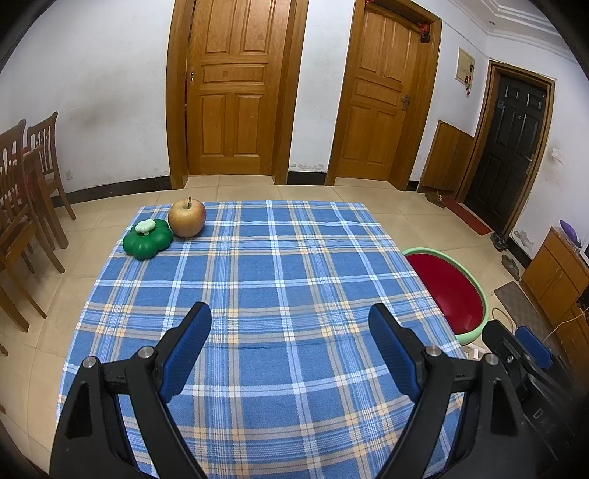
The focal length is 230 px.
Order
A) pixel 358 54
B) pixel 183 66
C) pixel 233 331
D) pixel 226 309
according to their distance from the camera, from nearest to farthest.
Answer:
pixel 233 331 → pixel 226 309 → pixel 183 66 → pixel 358 54

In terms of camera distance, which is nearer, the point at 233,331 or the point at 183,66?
the point at 233,331

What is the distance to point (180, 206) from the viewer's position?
1.144ft

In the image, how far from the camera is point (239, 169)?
6.395 feet

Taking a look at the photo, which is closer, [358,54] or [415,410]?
[415,410]

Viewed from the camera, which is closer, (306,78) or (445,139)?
(306,78)

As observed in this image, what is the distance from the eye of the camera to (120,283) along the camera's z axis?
0.270 m

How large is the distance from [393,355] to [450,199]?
9.890 feet

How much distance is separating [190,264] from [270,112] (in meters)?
1.745

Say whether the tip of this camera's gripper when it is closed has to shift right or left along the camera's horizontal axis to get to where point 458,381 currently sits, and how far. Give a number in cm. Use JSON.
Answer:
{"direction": "right", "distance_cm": 5.9}

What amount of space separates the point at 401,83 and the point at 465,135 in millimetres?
1006

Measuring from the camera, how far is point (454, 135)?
181.7 centimetres

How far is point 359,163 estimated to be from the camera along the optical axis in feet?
7.065

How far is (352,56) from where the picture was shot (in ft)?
4.198

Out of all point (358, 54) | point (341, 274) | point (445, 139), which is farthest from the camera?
point (445, 139)

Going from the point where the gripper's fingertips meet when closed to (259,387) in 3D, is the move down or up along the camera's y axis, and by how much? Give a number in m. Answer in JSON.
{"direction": "down", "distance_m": 0.113}

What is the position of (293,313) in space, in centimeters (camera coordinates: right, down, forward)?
(0.1, 8.8, 28.1)

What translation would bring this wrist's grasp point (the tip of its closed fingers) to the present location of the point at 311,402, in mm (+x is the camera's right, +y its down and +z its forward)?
(20, 127, 59)

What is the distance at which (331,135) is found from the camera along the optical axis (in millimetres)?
1700

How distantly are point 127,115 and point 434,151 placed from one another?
2.899 m

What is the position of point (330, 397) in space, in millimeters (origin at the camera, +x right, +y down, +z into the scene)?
(40, 160, 194)

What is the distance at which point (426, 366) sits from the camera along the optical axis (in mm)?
62

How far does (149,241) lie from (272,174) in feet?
5.731

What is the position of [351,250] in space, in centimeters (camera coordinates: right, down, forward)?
(10.5, 1.1, 39.7)

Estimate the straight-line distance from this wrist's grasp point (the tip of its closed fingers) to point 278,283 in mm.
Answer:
190

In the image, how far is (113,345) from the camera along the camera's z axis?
0.192m

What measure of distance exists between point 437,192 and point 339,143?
1.366 metres
